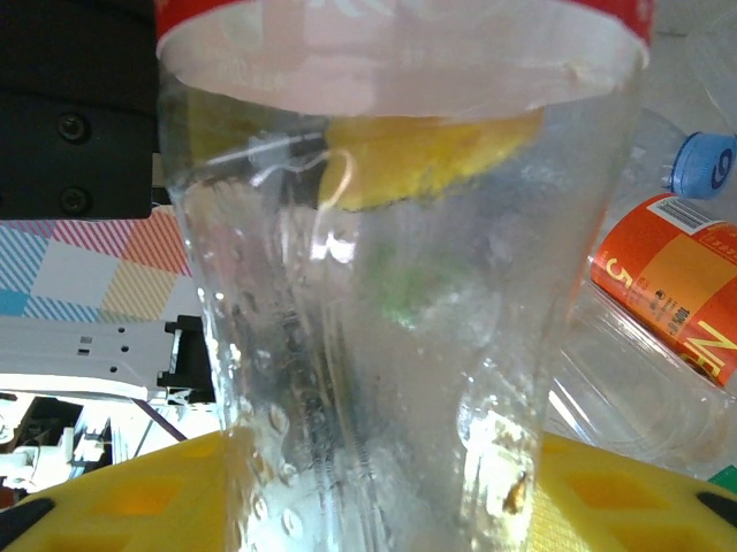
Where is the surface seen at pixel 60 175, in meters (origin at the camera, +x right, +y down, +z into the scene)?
(-0.062, -0.021, 0.092)

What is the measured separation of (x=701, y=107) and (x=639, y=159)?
0.060 m

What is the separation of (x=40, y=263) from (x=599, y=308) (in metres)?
0.666

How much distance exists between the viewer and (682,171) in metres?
0.218

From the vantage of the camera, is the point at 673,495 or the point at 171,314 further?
the point at 171,314

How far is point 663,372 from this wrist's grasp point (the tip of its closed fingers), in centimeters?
21.7

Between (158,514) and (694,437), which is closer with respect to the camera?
(158,514)

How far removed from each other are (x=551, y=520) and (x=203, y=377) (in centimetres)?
36.5

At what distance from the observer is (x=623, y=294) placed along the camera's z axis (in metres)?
0.217

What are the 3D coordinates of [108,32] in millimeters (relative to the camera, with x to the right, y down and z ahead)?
(-54, -52, 94)

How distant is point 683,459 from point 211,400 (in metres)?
0.337

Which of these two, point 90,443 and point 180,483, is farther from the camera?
point 90,443

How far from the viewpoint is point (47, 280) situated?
615 mm

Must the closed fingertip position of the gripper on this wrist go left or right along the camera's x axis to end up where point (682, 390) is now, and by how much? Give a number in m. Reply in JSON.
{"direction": "right", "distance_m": 0.163}

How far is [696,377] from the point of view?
228 mm

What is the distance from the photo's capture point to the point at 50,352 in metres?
0.354

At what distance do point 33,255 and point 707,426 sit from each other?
2.364 ft

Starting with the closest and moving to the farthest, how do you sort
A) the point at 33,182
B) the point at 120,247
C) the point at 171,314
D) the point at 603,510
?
the point at 603,510 → the point at 33,182 → the point at 120,247 → the point at 171,314

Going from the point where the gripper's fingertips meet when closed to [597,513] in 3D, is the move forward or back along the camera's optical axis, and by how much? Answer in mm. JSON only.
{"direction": "back", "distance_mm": 34}

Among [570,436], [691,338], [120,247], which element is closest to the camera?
[691,338]

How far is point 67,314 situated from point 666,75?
74.0 cm

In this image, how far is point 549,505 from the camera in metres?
0.062

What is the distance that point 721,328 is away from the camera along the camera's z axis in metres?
0.179

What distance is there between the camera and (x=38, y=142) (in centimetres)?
8.8

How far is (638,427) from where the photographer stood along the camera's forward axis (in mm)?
241

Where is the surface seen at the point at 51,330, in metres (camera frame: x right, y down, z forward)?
(-0.253, 0.043, 0.363)

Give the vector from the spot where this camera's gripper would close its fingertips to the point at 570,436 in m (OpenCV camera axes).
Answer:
(0.122, 0.059, 0.174)
